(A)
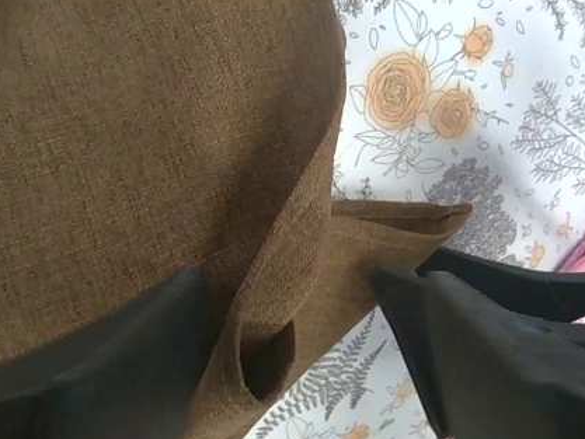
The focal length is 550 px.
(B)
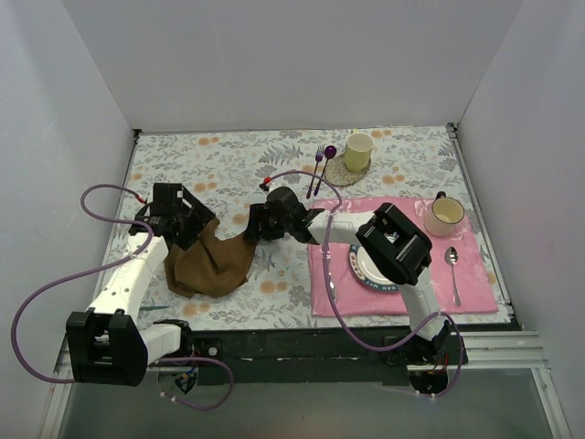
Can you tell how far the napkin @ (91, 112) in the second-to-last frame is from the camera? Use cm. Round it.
About 16 centimetres.
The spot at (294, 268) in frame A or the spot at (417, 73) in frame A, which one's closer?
The spot at (294, 268) in frame A.
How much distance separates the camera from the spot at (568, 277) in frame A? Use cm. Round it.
About 28 centimetres.
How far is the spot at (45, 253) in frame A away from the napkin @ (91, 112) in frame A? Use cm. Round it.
About 4 centimetres.
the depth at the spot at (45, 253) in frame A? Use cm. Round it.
About 16 centimetres.
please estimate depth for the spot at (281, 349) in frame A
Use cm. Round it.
About 17 centimetres.
